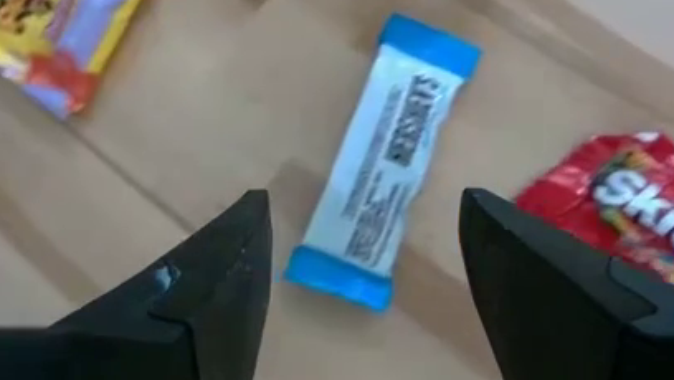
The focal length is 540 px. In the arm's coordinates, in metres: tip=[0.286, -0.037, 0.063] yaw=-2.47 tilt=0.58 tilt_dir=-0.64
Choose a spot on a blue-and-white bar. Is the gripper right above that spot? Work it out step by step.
Blue-and-white bar: pixel (382, 166)
Spot straight below the gripper: (396, 224)
Error right in the picture ≈ -0.004 m
Error up in the picture ≈ 0.017 m
Picture right, in the arm's axes = (cos(yaw), sin(yaw)) = (cos(-2.47), sin(-2.47)) = (-0.783, -0.622)
Picture up, in the arm's axes = (-sin(yaw), cos(yaw)) = (0.622, -0.783)
Move = error right · picture right + error up · picture up = -0.004 · (-0.783, -0.622) + 0.017 · (0.622, -0.783) = (0.014, -0.011) m
Target = tip + move = (0.286, -0.037) + (0.014, -0.011) = (0.300, -0.048) m
Length of the move = √(0.014² + (-0.011)²) = 0.018 m
Lined up (within 0.02 m)? 0.018 < 0.02, so yes
